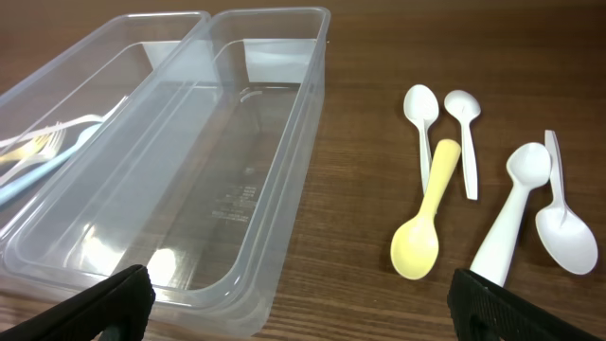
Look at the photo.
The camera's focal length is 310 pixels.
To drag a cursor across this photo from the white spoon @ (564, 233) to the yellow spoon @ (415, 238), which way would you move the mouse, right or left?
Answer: left
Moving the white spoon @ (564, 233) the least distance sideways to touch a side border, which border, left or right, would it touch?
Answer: right
